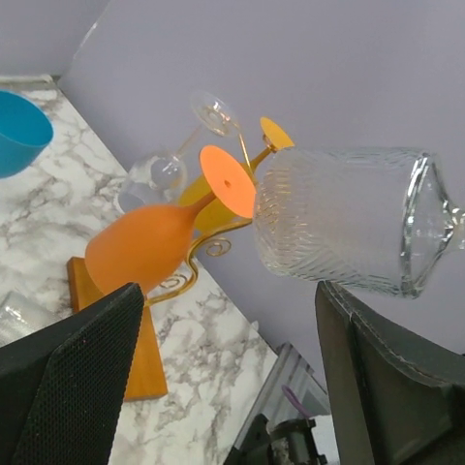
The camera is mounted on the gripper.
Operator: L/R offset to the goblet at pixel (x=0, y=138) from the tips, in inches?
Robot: Left: 10.3 in.
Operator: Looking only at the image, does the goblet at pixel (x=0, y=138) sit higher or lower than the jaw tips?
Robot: Higher.
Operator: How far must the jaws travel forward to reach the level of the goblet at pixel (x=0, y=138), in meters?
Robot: About 0.296 m.
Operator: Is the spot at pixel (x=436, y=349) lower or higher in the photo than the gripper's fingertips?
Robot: Lower.
